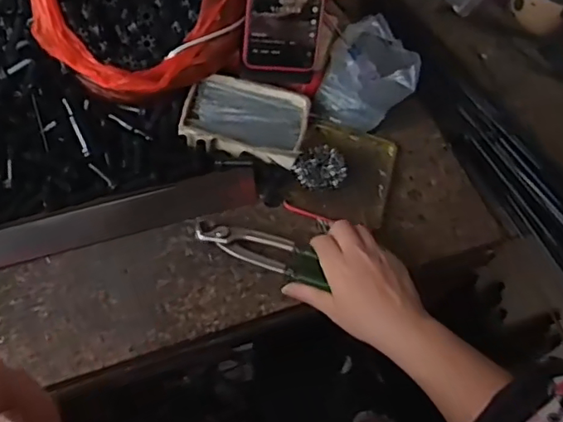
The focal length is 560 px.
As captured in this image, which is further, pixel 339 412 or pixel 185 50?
pixel 339 412

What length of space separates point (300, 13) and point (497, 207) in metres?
0.29

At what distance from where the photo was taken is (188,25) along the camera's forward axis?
21.79 inches

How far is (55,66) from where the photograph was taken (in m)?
0.55

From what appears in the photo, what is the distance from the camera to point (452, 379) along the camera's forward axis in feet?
1.48

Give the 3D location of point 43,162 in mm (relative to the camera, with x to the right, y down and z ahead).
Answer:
(-237, -48, 531)

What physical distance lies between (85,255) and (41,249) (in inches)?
1.67

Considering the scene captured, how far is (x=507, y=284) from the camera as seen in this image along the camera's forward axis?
1356 mm

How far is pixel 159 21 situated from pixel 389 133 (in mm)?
284

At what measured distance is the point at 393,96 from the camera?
24.57 inches

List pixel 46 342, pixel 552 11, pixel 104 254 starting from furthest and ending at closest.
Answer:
1. pixel 552 11
2. pixel 104 254
3. pixel 46 342

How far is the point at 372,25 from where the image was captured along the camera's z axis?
0.65m

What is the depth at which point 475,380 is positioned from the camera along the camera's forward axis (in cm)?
44.5

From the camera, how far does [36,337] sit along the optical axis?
482mm

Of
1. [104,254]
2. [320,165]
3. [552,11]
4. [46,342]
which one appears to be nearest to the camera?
[46,342]

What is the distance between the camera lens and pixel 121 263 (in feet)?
1.72

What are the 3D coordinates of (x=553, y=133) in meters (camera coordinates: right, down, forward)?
(0.311, -0.091, 0.695)

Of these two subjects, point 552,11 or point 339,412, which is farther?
point 552,11

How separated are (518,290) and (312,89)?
920mm

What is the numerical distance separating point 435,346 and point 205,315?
198mm

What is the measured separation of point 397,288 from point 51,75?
0.39m

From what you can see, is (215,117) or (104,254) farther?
(215,117)

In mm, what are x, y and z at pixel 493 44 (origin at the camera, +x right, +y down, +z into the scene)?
(264, -211, 744)
